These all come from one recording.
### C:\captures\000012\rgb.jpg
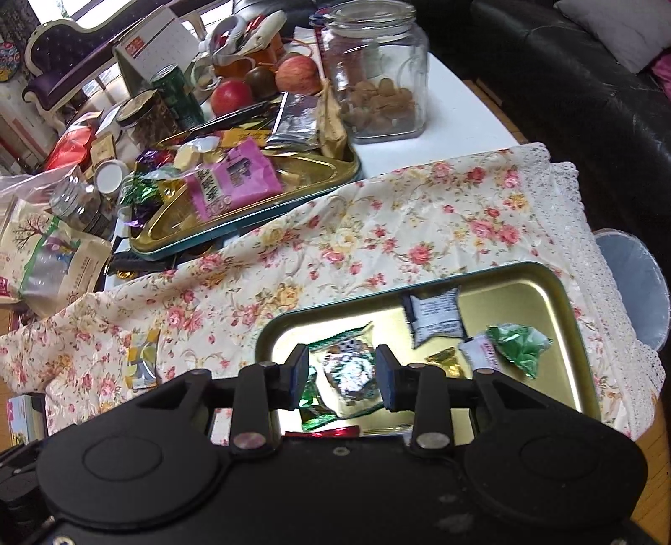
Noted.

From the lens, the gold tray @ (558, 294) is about 26.0 cm away.
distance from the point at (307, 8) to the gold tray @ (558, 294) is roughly 86.1 cm
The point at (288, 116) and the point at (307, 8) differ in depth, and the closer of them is the point at (288, 116).
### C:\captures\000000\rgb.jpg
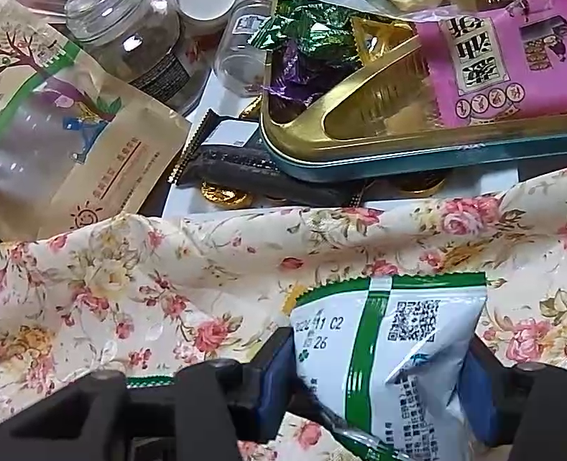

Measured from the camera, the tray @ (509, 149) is 25.6 cm away.
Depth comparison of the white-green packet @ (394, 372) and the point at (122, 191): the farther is the point at (122, 191).
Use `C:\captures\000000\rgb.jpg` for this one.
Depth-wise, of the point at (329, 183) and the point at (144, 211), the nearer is the point at (329, 183).
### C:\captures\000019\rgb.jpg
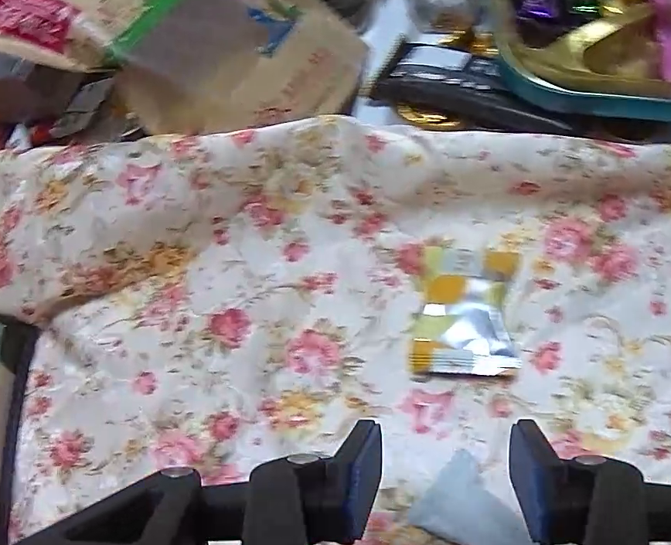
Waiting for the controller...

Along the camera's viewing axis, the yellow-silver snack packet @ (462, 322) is 26.8 cm out.
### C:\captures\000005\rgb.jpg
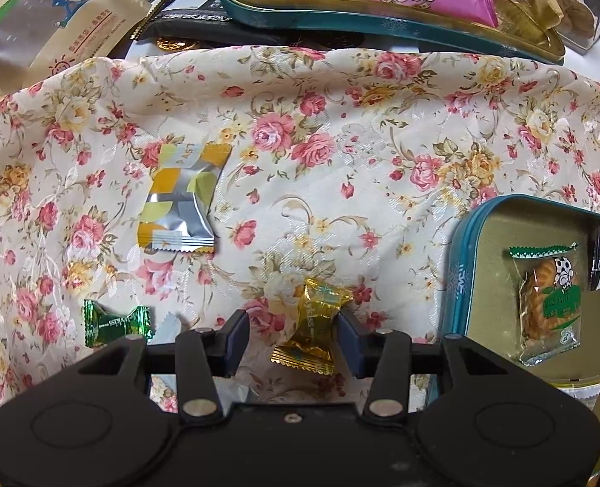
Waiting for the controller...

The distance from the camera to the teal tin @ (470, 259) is 14.6 cm.
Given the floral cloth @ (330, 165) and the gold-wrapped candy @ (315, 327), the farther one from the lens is the floral cloth.
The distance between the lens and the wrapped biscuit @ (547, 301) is 15.0 cm.
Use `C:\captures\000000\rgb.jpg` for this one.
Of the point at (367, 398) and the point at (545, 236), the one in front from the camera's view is the point at (367, 398).
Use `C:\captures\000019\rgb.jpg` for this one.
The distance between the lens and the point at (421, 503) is 24.3 cm.
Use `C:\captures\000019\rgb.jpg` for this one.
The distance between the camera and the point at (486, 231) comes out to 30.6 cm.
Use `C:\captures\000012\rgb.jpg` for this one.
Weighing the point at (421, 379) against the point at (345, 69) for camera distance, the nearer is the point at (421, 379).
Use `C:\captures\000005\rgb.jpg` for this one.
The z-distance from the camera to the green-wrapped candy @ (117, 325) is 17.1 cm.
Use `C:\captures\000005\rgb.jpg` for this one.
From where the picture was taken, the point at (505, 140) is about 19.1 cm away.
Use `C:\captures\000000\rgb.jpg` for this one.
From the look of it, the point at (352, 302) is 13.0 cm from the camera.
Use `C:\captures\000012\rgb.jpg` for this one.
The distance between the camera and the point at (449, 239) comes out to 32.4 cm.
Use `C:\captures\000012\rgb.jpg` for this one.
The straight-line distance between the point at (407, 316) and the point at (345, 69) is 28.6 cm.
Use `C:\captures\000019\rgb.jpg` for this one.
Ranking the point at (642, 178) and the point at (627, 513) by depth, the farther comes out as the point at (642, 178).
